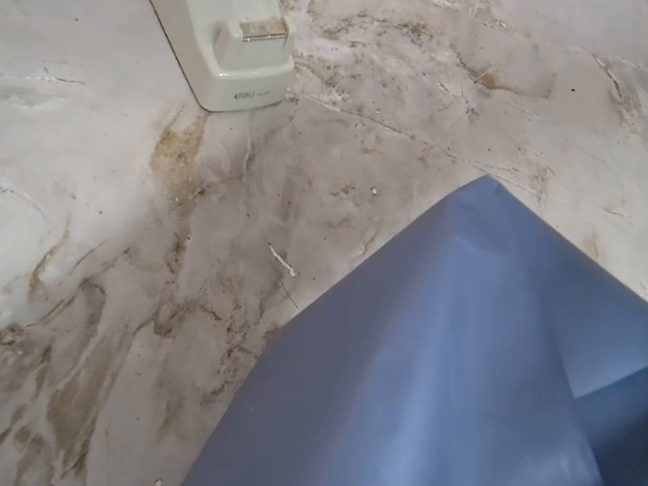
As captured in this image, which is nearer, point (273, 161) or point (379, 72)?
point (273, 161)

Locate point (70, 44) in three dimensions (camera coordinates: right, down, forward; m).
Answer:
(-0.129, -0.093, 0.258)

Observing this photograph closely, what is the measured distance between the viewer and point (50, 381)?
0.632 ft

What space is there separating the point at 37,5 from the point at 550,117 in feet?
1.104

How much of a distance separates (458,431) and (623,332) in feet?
0.171

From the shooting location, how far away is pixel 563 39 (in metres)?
0.447

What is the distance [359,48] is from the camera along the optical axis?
0.345 m

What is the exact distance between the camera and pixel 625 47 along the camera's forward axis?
48.1cm

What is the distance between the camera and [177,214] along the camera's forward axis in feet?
0.801

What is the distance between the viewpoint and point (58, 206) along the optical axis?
222 millimetres

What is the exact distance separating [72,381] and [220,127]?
5.53 inches

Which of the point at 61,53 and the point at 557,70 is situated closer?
the point at 61,53

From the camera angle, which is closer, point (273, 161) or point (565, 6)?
point (273, 161)

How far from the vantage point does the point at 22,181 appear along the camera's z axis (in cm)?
21.9

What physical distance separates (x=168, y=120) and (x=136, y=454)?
152 mm

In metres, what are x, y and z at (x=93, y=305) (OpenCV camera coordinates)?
(-0.098, 0.025, 0.211)

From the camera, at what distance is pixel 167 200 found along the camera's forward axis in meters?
0.245
